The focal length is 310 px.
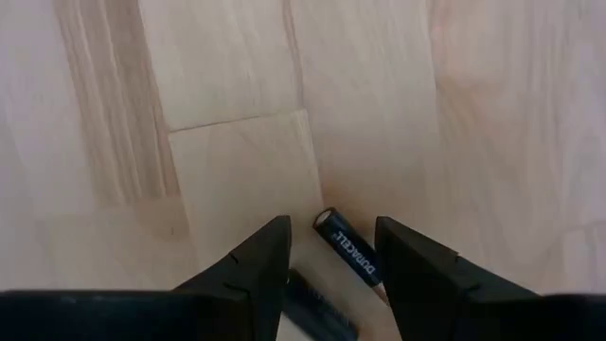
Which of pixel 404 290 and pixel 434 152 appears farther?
pixel 434 152

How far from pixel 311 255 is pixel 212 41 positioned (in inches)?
3.07

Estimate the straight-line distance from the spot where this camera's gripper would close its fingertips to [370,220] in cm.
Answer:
1.3

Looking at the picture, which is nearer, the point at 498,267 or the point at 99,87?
the point at 99,87

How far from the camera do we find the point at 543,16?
4.20 inches

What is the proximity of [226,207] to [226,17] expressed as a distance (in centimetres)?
6.1

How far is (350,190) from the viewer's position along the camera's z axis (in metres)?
0.108

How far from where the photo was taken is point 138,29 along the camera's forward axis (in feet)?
0.303

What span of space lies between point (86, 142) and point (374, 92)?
0.308 feet

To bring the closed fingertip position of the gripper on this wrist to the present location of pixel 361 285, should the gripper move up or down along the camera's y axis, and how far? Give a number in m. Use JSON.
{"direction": "down", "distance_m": 0.023}

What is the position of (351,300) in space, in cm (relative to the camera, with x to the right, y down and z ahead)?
(1.7, 4.7, 11.4)

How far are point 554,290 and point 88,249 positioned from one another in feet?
0.581

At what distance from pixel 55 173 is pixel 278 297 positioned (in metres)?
0.080

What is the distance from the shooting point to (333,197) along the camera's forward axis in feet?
0.353

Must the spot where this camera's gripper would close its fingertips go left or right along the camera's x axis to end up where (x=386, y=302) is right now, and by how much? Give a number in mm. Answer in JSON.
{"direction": "right", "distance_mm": 20}

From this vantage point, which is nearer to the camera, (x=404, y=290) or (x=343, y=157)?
(x=404, y=290)

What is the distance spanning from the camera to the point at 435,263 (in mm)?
70

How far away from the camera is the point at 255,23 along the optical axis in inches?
3.77

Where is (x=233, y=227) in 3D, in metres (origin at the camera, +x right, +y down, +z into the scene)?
(-0.025, 0.019, 0.105)

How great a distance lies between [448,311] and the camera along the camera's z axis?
0.062 metres

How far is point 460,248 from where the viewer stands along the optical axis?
0.383ft

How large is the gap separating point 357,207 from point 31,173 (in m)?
0.106

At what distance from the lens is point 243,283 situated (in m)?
0.060

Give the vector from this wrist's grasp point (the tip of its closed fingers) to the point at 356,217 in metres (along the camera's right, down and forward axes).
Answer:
(0.008, -0.003, 0.001)

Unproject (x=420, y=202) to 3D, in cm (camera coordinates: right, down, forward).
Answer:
(4.2, 1.0, 11.2)
